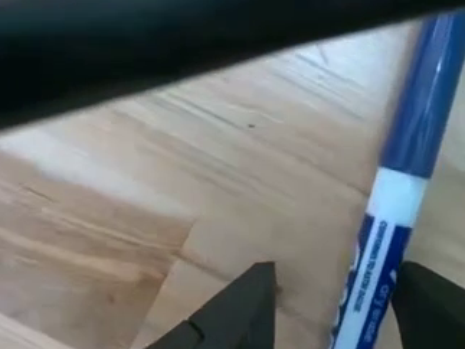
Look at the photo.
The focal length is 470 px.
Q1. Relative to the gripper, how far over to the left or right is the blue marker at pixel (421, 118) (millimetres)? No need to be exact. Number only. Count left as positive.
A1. -15

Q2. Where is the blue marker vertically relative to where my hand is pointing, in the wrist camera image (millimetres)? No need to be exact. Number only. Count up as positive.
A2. 39

